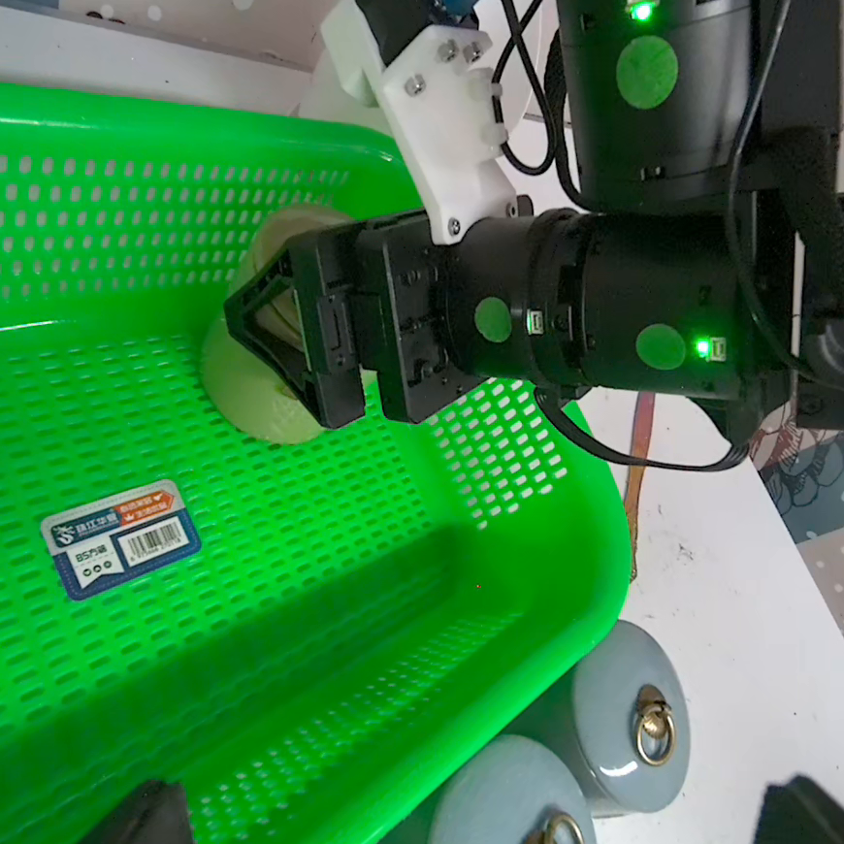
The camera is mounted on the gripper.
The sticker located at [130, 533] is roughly 3.5 cm across.
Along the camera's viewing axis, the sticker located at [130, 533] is 28.2 cm out.
